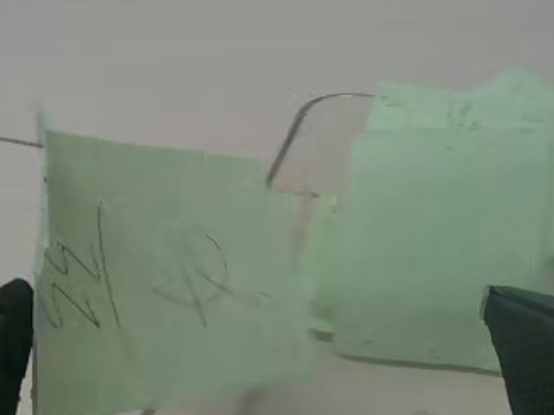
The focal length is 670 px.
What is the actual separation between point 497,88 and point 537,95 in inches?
0.45

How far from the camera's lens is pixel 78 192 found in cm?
11.2

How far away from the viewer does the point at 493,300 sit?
0.103 m

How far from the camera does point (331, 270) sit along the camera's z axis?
0.196m

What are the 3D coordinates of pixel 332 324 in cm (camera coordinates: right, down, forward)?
(1.6, 3.5, 19.7)

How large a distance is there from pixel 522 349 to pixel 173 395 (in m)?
0.059

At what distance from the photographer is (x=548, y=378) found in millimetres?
87

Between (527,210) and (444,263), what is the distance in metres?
0.026

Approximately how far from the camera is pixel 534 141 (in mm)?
194

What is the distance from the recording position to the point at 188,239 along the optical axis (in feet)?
0.422

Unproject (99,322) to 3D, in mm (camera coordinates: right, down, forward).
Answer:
(-29, 19, 106)

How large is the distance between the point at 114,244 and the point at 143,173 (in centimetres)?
1.8

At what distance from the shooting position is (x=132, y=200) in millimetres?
120

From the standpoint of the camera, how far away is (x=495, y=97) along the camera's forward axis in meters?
0.208

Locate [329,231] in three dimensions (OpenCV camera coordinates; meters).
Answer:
(0.015, 0.007, 0.198)

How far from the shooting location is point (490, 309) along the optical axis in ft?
0.343
